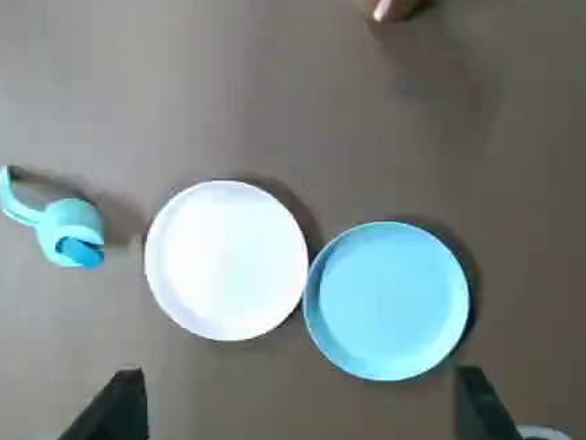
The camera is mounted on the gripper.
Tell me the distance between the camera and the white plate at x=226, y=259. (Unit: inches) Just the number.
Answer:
24.0
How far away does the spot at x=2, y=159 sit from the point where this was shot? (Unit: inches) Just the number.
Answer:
24.8
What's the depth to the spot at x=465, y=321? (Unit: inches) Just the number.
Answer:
22.8
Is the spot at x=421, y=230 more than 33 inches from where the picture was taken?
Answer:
no
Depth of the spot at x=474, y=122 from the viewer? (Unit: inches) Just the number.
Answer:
21.8
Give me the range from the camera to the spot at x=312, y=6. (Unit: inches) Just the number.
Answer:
21.8
